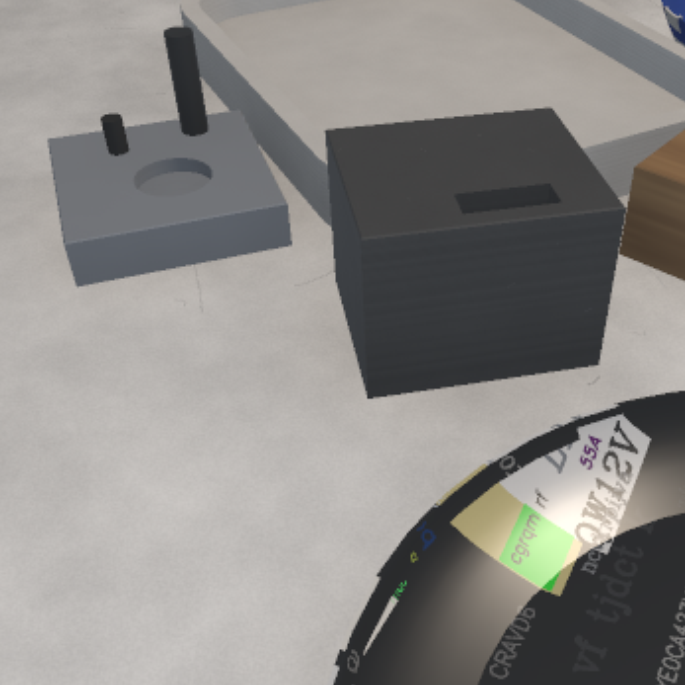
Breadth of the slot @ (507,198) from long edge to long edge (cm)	1.0
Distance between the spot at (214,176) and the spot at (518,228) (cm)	13.4
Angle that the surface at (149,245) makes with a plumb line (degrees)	0
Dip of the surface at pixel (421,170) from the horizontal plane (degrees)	0
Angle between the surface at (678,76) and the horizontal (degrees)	90
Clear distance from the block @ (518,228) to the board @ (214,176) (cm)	2.6
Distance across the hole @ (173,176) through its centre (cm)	2.7
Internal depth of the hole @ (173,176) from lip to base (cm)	0.5
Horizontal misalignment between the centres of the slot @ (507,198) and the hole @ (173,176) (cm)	13.2
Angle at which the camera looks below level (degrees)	39
